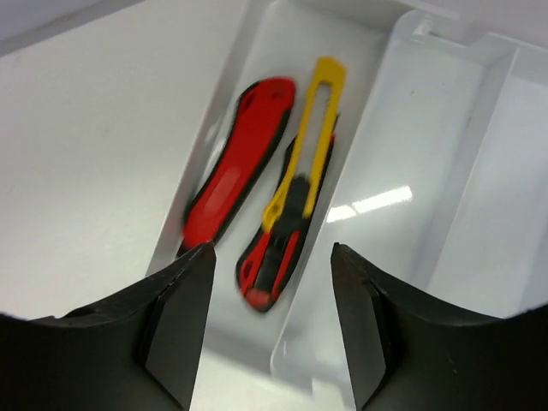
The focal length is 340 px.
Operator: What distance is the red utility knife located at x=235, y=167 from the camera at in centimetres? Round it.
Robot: 24 centimeters
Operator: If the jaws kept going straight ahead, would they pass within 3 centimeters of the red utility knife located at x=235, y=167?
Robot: no
